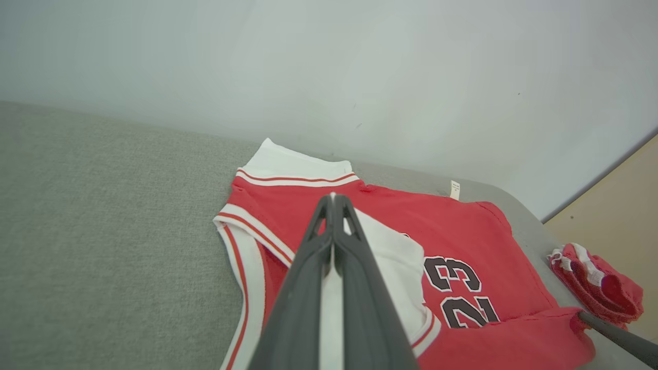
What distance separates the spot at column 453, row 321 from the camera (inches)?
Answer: 9.0
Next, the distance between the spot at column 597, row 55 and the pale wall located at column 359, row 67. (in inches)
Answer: 23.0
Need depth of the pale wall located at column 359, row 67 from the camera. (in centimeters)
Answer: 44.6
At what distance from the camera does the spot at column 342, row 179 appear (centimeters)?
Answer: 33.3
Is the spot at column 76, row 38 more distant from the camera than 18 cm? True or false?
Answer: True
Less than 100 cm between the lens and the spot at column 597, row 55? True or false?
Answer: True
